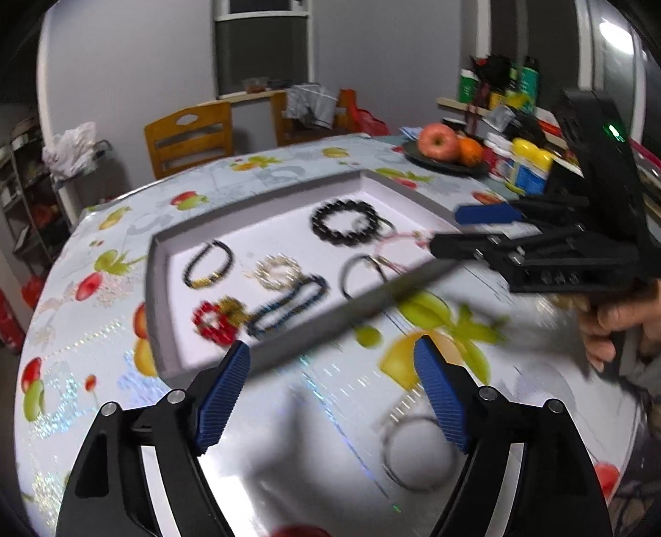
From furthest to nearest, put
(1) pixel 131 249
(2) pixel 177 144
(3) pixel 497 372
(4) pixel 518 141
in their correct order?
(2) pixel 177 144
(4) pixel 518 141
(1) pixel 131 249
(3) pixel 497 372

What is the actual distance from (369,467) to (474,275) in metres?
0.203

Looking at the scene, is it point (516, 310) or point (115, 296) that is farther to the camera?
point (115, 296)

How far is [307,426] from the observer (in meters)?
0.135

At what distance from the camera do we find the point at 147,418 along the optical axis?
0.061 meters

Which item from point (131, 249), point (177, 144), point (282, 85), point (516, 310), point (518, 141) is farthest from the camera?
point (282, 85)

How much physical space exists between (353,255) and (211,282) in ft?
0.459

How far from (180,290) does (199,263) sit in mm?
41

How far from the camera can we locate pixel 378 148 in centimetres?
58.3

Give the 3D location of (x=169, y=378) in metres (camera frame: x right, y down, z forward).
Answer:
(-0.095, 0.064, 0.122)

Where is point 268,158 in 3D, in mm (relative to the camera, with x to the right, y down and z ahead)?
(-140, -247, 535)

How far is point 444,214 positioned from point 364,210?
0.315 ft

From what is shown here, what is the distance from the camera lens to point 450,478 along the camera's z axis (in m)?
0.101

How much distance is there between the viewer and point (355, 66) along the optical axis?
1158 mm

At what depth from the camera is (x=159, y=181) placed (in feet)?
1.569

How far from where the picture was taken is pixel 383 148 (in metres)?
0.582

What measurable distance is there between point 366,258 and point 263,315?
11.3 cm

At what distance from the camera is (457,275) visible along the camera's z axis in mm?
236

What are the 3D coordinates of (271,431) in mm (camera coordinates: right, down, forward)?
(-36, 98, 132)

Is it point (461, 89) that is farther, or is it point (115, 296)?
point (461, 89)

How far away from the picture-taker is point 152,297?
0.187m

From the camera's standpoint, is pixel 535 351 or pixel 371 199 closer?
pixel 535 351

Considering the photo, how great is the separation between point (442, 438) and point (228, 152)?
122.9cm
